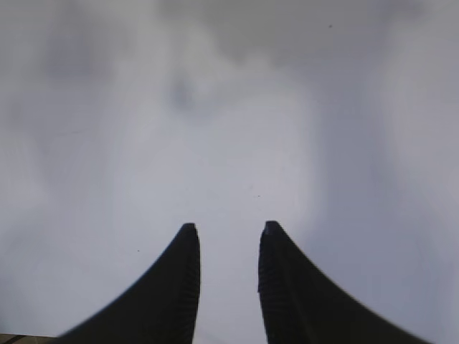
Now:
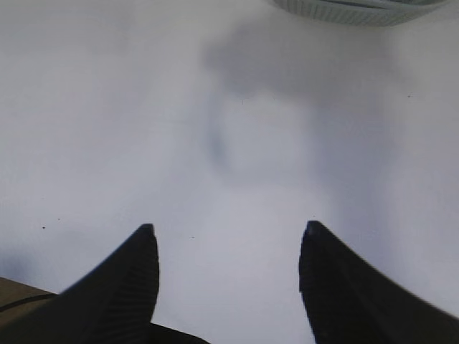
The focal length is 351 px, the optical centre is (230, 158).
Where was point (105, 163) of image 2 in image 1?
[21, 198]
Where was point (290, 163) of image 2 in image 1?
[215, 146]
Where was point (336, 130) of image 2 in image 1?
[253, 94]
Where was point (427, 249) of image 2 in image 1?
[394, 200]
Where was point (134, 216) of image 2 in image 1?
[73, 245]
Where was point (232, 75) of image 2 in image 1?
[116, 63]
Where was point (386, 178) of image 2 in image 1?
[327, 134]
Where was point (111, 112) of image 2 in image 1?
[5, 143]
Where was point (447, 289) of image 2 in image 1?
[428, 237]
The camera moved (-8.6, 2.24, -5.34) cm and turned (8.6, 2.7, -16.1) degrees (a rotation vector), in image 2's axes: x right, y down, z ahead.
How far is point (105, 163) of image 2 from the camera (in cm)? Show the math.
Match in image 1: (21, 198)
Lens distortion: small
With the camera's turn undone = (21, 198) rotated by (-8.6, -2.7, 16.1) degrees = (-16, 188)
Shift in x = -16 - 105 = -121 px
Pixels from centre = -16 - 230 = -246 px
Depth = (focal length · move right - pixels from centre · move ahead) / shift = (351 · (-8.6) - (-246) · (-5.34)) / (-121) = (-3018.6 - 1313.64) / (-121) = -4332.24 / (-121) = 35.8 cm
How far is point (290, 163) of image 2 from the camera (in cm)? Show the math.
Match in image 1: (215, 146)
Lens distortion: small
With the camera's turn undone = (215, 146) rotated by (-8.6, -2.7, 16.1) degrees = (195, 192)
Shift in x = 195 - 290 = -95 px
Pixels from centre = 195 - 230 = -35 px
Depth = (focal length · move right - pixels from centre · move ahead) / shift = (351 · (-8.6) - (-35) · (-5.34)) / (-95) = (-3018.6 - 186.9) / (-95) = -3205.5 / (-95) = 33.7 cm
